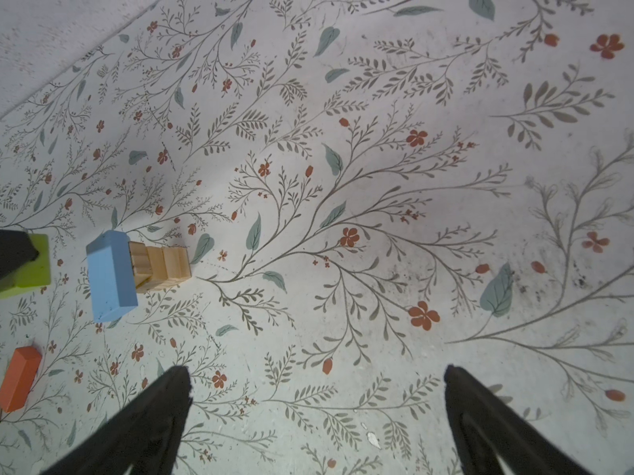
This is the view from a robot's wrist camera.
the light blue bar @ <111, 276> distance to camera: 20.0 centimetres
which nearer the red-orange bar @ <18, 379> or point <501, 204>: point <501, 204>
nearer of point <33, 75> and point <540, 330>: point <540, 330>
point <246, 103> z-depth: 27.7 centimetres
